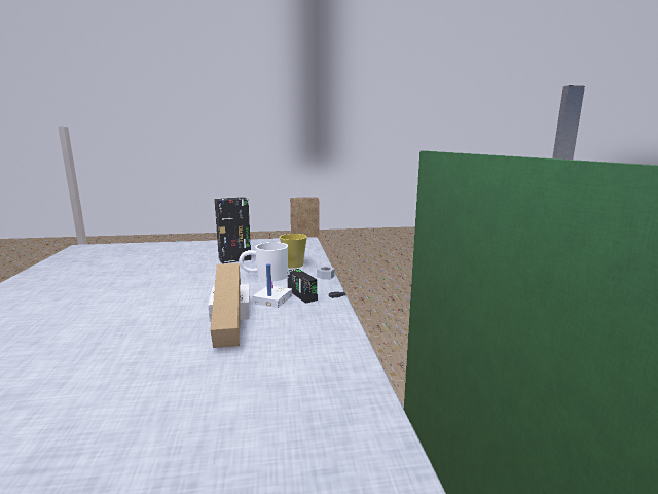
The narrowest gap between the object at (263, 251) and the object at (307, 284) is 0.067 m.
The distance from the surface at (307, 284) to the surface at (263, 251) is 0.170 m.
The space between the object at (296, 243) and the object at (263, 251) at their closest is 0.025 m.
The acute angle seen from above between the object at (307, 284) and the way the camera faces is 32°.
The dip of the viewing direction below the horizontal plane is 15°.
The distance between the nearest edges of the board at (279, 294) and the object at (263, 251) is 0.070 m.
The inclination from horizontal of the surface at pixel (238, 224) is 90°.
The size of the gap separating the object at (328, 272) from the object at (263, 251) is 0.070 m.
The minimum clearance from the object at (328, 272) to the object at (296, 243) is 0.074 m.
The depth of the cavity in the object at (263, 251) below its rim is 0.072 m.
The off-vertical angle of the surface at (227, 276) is 70°.
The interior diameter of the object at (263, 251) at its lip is 0.071 m.
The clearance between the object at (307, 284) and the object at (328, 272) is 0.077 m.
